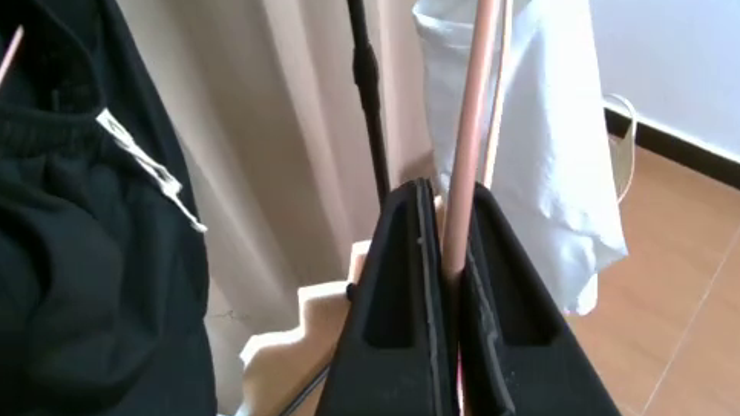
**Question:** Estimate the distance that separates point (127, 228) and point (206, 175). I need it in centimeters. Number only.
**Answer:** 34.8

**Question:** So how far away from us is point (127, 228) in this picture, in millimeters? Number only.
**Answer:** 495

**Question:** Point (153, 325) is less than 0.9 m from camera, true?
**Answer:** yes

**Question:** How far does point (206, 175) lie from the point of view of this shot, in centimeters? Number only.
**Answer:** 83.3

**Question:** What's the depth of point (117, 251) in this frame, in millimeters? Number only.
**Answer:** 428

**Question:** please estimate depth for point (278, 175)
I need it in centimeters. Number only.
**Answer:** 104.4

